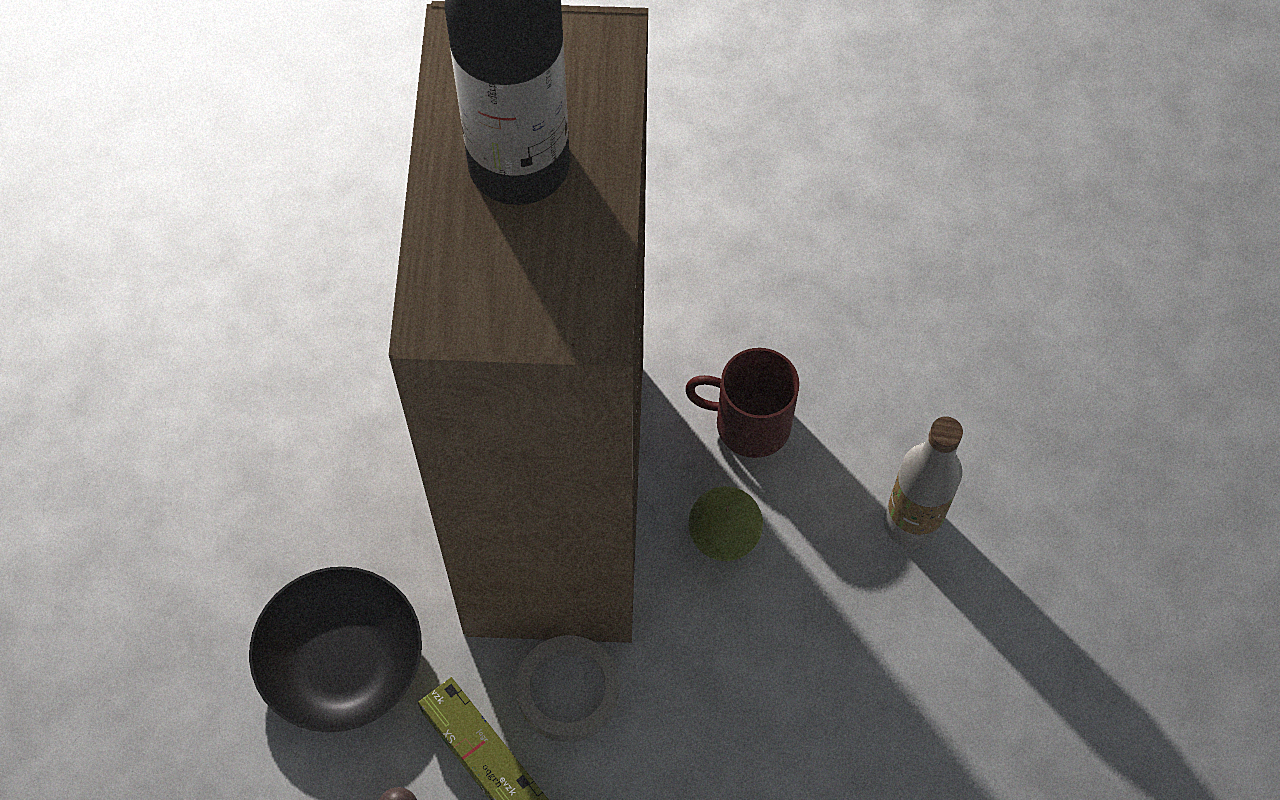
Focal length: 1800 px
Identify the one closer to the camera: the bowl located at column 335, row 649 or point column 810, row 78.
The bowl located at column 335, row 649.
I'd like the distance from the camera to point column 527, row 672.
1.80 metres.
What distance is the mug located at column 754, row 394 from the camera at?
1.95 metres.
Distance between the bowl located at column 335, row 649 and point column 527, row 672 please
0.20 metres.
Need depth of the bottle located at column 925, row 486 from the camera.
1.75 metres.
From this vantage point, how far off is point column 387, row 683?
1.80 metres.
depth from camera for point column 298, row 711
1.78 metres.
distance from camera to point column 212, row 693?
1.81 metres.
